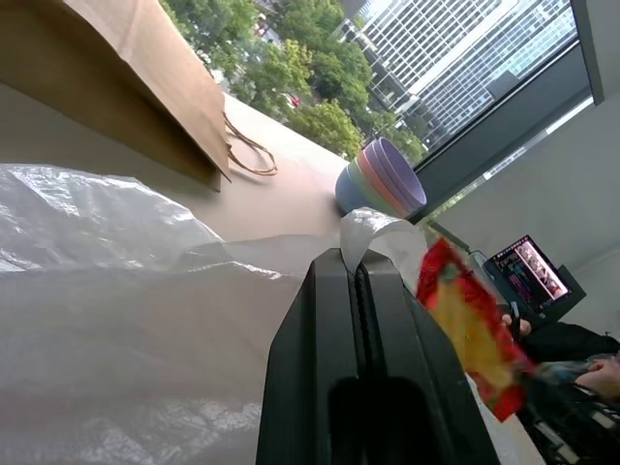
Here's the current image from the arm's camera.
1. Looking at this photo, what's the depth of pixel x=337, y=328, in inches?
2.6in
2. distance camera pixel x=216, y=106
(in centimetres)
39.8cm
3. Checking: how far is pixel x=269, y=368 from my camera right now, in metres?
0.065m
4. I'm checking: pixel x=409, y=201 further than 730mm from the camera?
no
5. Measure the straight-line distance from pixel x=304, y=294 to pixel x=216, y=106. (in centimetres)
36.6cm
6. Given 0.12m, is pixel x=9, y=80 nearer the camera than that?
no
